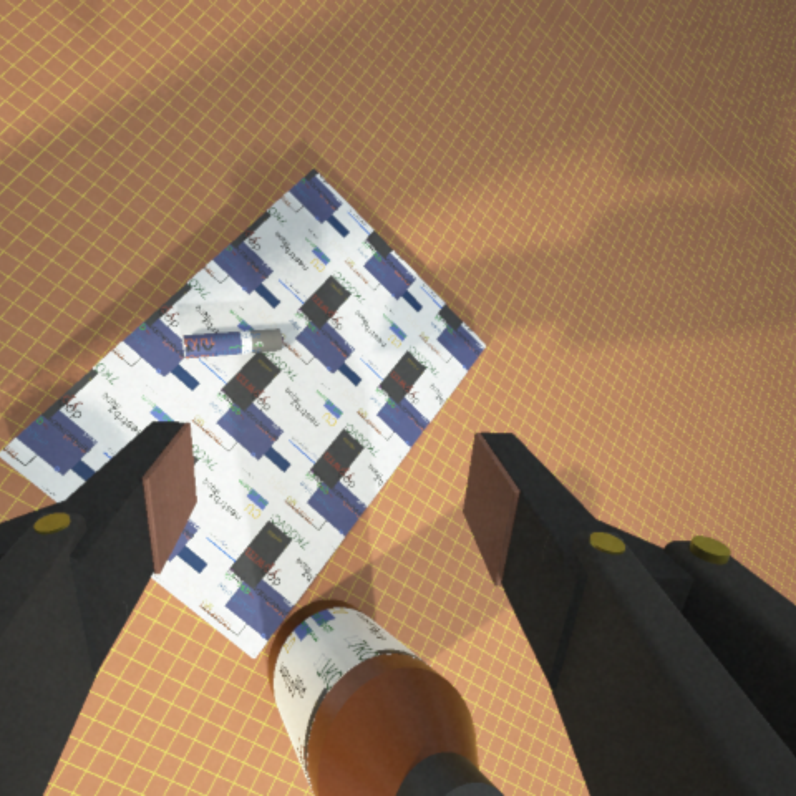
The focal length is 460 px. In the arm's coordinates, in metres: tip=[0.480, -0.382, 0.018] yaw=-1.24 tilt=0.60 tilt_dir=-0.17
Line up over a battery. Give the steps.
Battery: at (232, 344)
Going straight down, the gripper lands at: (260, 466)
Error right in the picture ≈ -0.018 m
Error up in the picture ≈ 0.054 m
Picture right, in the arm's axes = (cos(yaw), sin(yaw)) = (cos(-1.24), sin(-1.24)) = (0.325, -0.946)
Picture up, in the arm's axes = (-sin(yaw), cos(yaw)) = (0.946, 0.325)
Move = error right × picture right + error up × picture up = -0.018 × (0.325, -0.946) + 0.054 × (0.946, 0.325) = (0.045, 0.035) m
Target = tip + move = (0.480, -0.382) + (0.045, 0.035) = (0.525, -0.347) m
Length of the move = √(0.045² + 0.035²) = 0.057 m
Lined up to begin with (within 0.02 m)? 0.057 ≥ 0.02, so no
